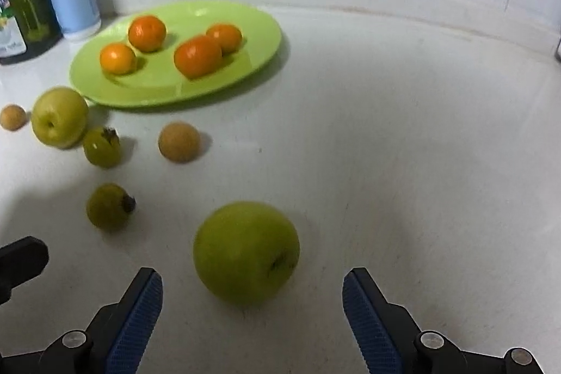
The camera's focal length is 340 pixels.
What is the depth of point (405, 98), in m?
0.272
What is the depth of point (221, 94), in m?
0.280
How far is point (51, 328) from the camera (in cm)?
15.5
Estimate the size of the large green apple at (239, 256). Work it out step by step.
Physical size ≈ 4.8 cm
Edge pixels: (210, 290), (279, 212)
Size in pixels = sqrt((279 - 210)^2 + (290 - 212)^2) = 104 px
